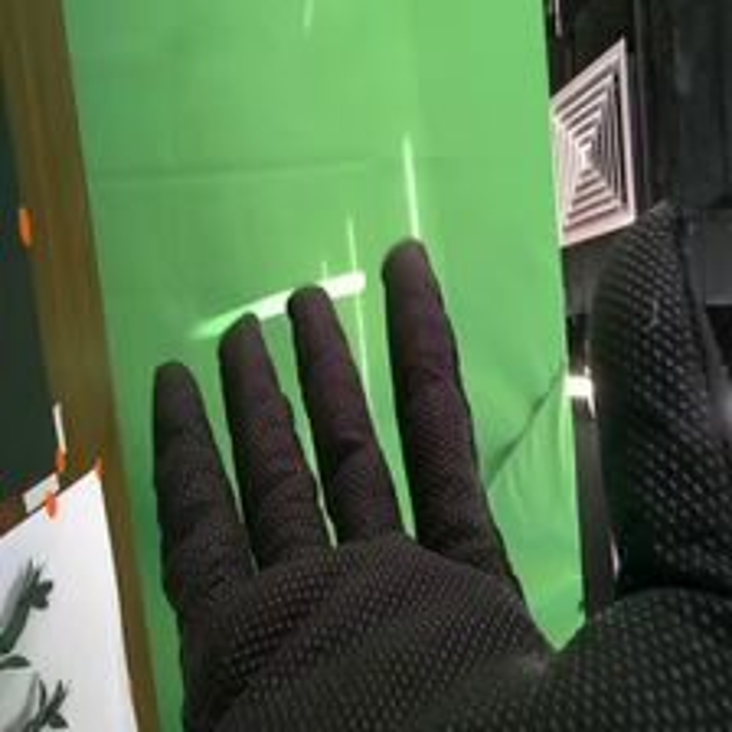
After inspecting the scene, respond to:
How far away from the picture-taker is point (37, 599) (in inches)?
10.13

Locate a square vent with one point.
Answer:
[596, 151]
